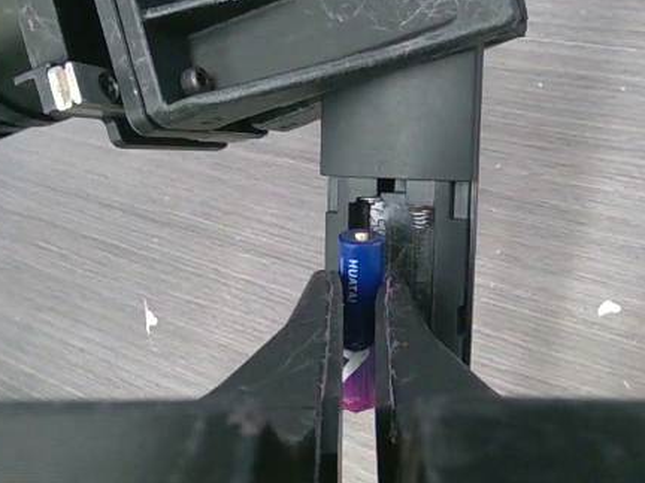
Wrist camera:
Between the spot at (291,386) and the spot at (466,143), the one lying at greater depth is the spot at (466,143).
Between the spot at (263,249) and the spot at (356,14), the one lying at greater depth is the spot at (263,249).
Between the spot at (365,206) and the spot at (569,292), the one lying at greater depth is the spot at (569,292).
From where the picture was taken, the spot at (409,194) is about 15 cm away.
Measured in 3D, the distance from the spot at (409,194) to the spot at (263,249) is 26 cm.
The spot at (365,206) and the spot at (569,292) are 21 cm apart.
